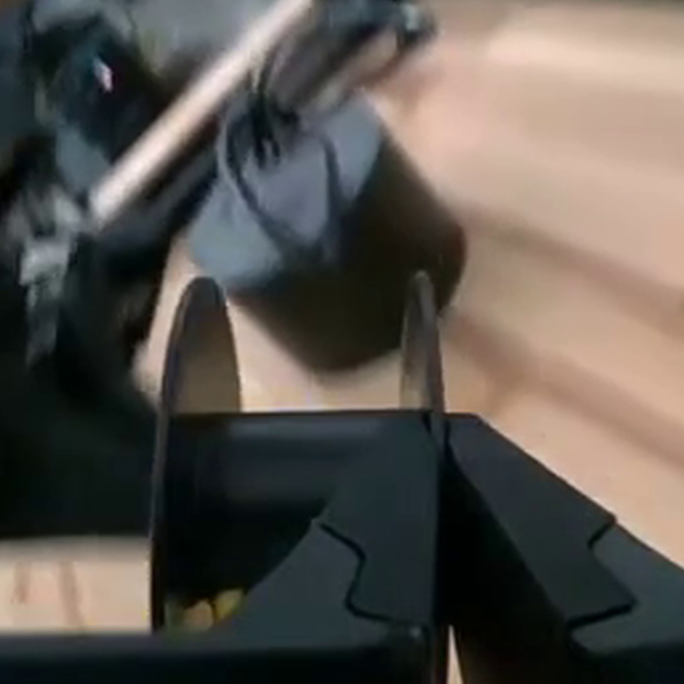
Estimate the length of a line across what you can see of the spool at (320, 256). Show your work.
True size ≈ 9.3 cm
Endpoints: (247, 312), (421, 181)
Size in pixels = √((421 − 247)² + (312 − 181)²) = 218 px
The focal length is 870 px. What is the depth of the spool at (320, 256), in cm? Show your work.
Depth = focal length × true size / size in pixels = 870 × 9.3 / 218 = 37.1 cm
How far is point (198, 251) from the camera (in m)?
0.392
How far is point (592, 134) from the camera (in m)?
0.397
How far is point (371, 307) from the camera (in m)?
0.363
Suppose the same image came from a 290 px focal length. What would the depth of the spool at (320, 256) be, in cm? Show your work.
Depth = focal length × true size / size in pixels = 290 × 9.3 / 218 = 12.4 cm
